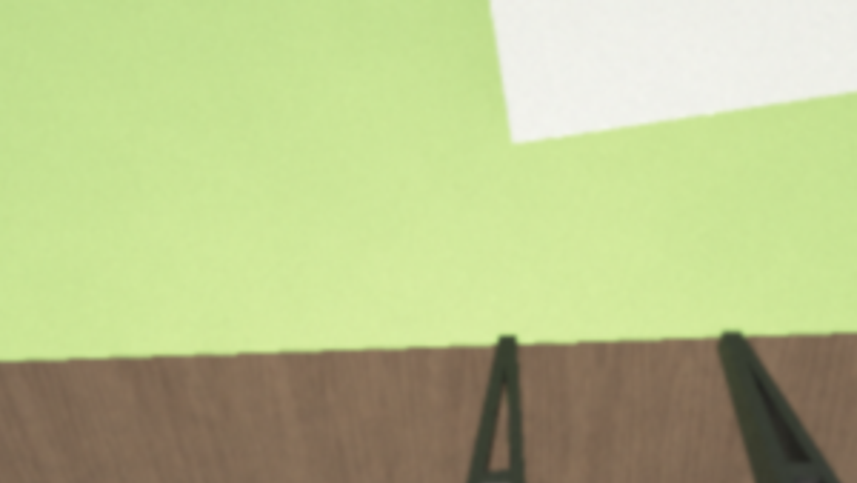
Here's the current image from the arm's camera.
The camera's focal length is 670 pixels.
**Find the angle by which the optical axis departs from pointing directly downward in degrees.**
29

